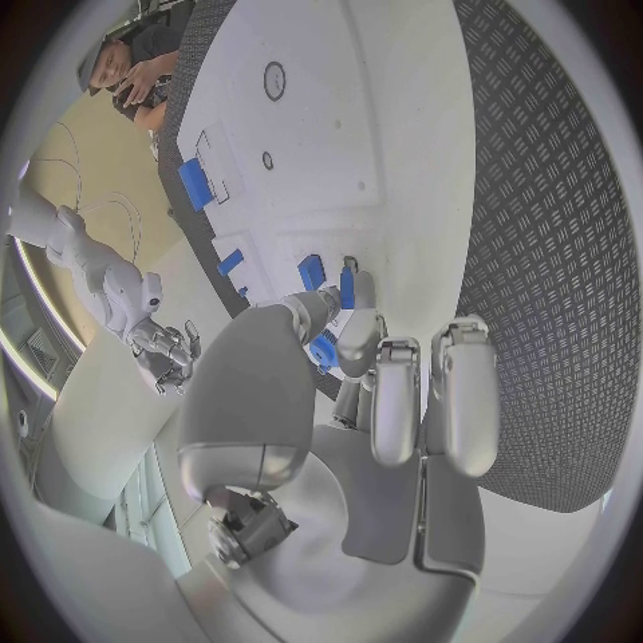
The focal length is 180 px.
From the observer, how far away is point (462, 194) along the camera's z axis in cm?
6.5

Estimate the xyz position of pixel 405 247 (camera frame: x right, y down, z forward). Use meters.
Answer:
(0.049, -0.037, 0.101)

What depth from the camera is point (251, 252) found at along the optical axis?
223 mm

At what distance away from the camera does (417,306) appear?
0.119 metres

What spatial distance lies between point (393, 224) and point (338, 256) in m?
0.050

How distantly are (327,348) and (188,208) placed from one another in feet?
1.523

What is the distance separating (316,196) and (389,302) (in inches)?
3.22

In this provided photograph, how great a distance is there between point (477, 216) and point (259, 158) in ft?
0.539

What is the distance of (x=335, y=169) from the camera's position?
97mm

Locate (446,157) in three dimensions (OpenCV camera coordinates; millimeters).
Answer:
(57, -63, 61)

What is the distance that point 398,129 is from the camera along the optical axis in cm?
6.6

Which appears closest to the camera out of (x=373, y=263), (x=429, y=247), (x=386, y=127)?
(x=386, y=127)

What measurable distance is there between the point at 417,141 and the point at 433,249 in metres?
0.048

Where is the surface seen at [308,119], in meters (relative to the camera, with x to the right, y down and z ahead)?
(-0.009, -0.100, 0.085)

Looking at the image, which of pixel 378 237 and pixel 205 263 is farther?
pixel 205 263

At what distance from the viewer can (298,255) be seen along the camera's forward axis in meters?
0.170

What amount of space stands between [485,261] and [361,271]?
0.084 meters

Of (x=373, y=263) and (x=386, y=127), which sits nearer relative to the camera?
(x=386, y=127)

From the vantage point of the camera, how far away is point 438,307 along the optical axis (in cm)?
10.7

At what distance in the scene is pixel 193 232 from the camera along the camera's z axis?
0.425 meters

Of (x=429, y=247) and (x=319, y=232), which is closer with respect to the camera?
(x=429, y=247)

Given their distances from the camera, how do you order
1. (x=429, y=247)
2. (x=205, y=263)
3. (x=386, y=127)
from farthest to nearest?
(x=205, y=263) → (x=429, y=247) → (x=386, y=127)

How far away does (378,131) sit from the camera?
0.072 meters
